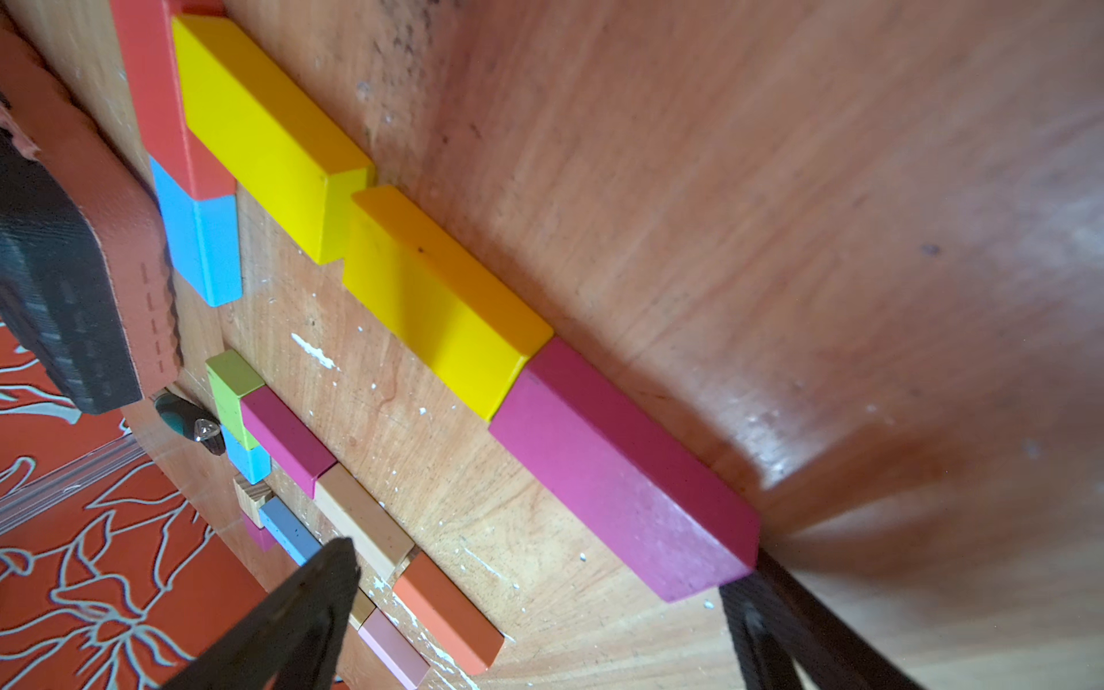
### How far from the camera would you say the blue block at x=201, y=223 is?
Approximately 14.7 centimeters

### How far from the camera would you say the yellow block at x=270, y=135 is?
Approximately 10.0 centimeters

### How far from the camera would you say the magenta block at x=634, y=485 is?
Approximately 8.5 centimeters

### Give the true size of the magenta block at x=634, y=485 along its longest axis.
Approximately 6.2 centimeters

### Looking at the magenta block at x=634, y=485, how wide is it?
Approximately 3.0 centimeters

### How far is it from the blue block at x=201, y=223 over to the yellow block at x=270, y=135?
Approximately 7.7 centimeters

